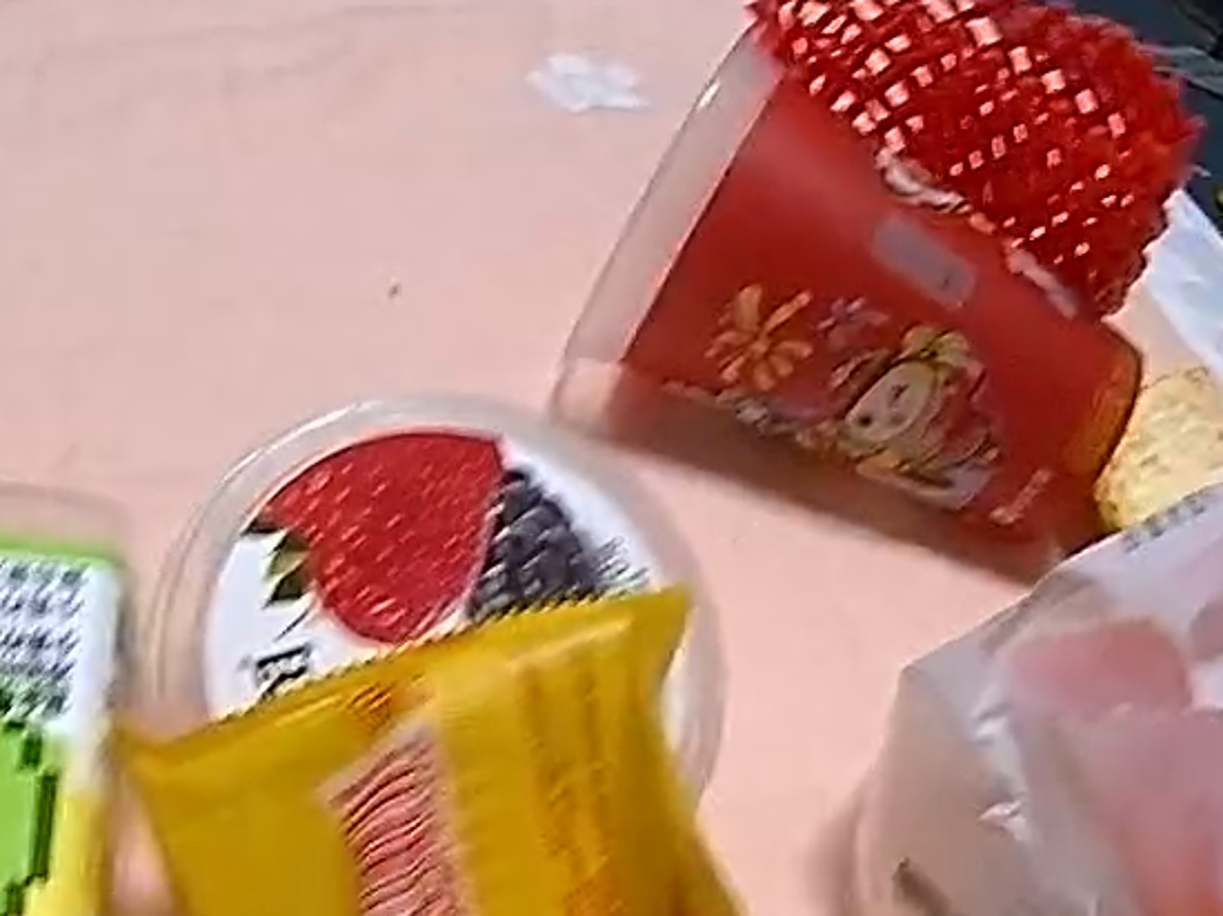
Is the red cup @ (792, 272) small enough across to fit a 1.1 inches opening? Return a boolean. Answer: False
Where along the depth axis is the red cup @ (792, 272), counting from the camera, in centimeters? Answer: Looks like 27 centimeters.
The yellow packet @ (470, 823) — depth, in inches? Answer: I'd estimate 7 inches.
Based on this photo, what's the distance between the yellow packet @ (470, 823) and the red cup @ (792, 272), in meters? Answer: 0.15 meters
